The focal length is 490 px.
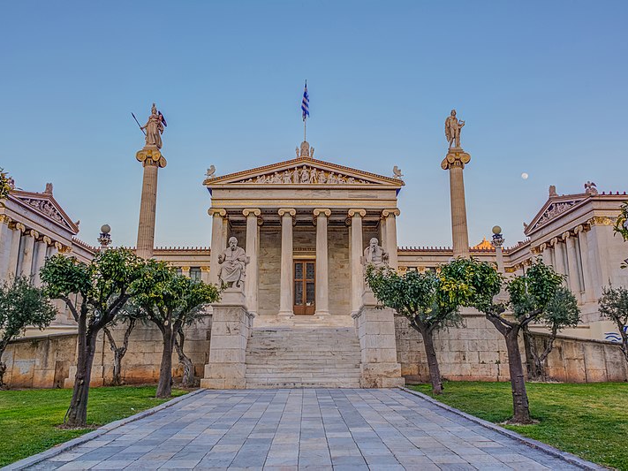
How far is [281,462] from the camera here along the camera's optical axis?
656cm

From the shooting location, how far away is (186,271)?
49969 millimetres

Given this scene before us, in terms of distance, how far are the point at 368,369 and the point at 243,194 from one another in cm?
2215

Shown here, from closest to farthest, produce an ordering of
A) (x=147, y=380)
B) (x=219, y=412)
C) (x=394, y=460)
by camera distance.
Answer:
(x=394, y=460), (x=219, y=412), (x=147, y=380)

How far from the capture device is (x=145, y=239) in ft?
88.1

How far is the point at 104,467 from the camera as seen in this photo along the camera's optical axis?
6380 mm

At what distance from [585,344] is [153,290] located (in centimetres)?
1767

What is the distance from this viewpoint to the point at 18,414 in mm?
11505

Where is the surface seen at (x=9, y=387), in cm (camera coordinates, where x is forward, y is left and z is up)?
(1987, 1210, -603)

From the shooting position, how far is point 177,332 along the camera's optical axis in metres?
18.1

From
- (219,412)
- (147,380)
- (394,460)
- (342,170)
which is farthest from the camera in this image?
(342,170)

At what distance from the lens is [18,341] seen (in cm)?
2037

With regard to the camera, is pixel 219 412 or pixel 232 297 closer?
pixel 219 412

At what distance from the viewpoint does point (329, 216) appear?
37.5 metres

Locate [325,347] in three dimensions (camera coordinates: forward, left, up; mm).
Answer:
(21088, -492, -4785)

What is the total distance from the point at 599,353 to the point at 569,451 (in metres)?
16.2

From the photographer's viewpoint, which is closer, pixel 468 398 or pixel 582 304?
pixel 468 398

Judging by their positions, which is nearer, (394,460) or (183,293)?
(394,460)

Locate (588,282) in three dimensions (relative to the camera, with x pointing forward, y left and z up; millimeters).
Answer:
(38165, -21420, -3650)

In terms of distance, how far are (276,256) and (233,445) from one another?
3234 cm

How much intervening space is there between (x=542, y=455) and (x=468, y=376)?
524 inches

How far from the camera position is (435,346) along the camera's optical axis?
65.4 ft

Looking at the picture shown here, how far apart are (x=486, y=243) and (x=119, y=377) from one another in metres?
64.5
